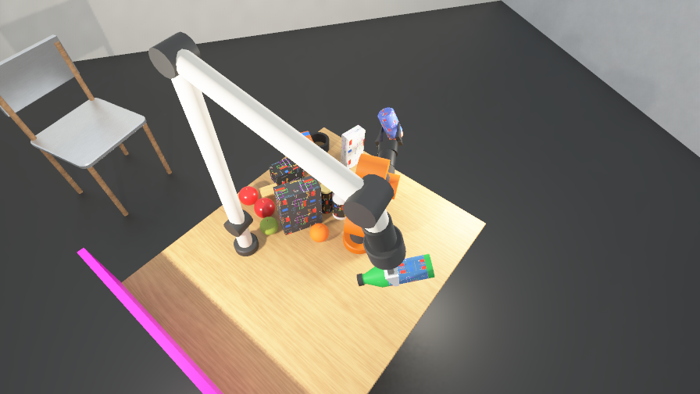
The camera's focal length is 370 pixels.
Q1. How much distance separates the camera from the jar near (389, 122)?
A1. ~4.7 feet

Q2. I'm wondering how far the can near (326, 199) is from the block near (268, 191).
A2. ~0.8 feet

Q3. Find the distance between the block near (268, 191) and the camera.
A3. ~4.7 feet

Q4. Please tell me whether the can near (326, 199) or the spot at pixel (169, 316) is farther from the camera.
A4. the can near (326, 199)

